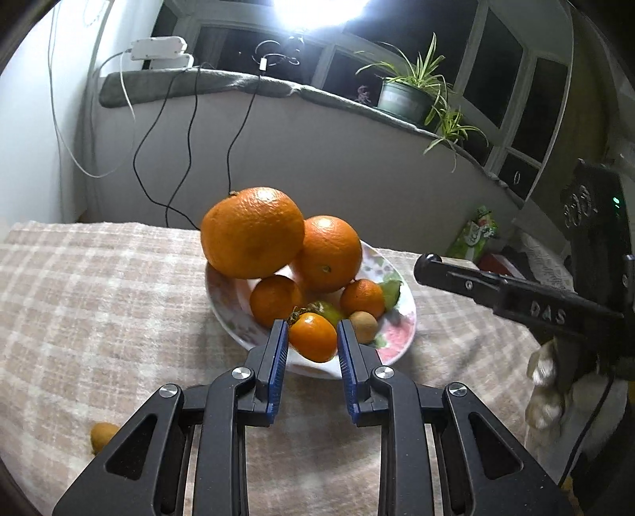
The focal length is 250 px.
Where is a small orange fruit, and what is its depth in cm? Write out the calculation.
Location: (274, 298)
Edges: (253, 316), (294, 282)
Size in the image = sqrt((294 - 253)**2 + (316 - 282)**2) = 53 px
Actual size ~ 3.7 cm
Distance from the camera = focal length * actual size / size in the image = 250 * 3.7 / 53 = 17.5 cm
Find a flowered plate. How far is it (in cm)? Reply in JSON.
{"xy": [228, 294], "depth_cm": 16.6}
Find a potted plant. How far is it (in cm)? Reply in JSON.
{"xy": [411, 95], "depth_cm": 49.3}
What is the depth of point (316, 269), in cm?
18.1
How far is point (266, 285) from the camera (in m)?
0.165
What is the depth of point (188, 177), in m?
0.443
